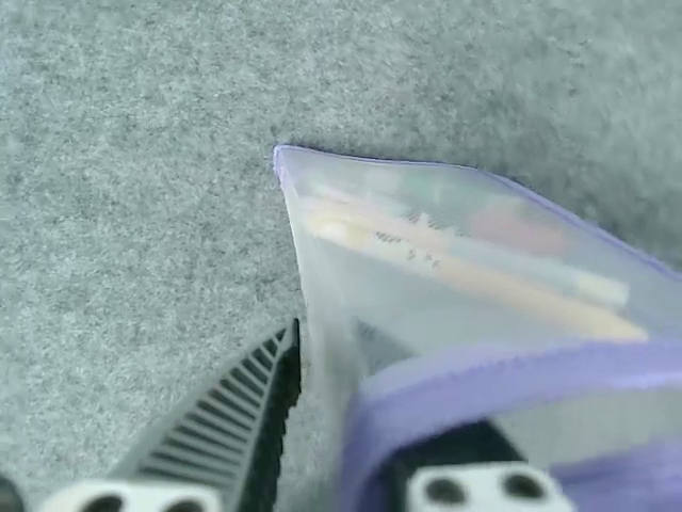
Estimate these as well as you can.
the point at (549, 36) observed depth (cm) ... 29
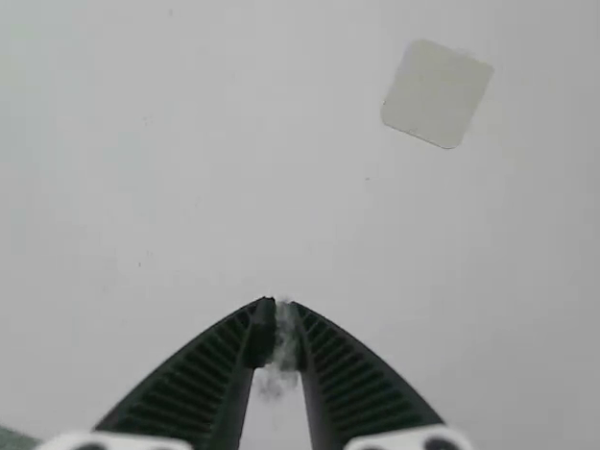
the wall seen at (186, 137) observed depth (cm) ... 32
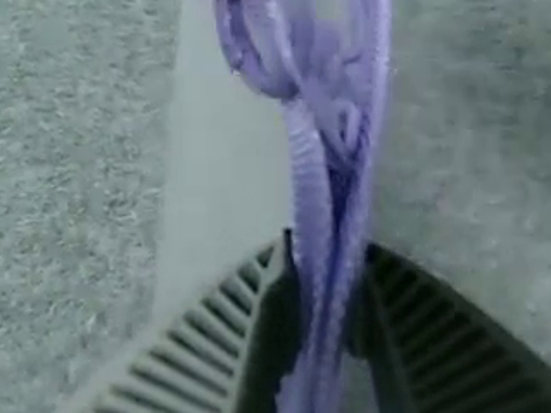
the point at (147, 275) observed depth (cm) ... 34
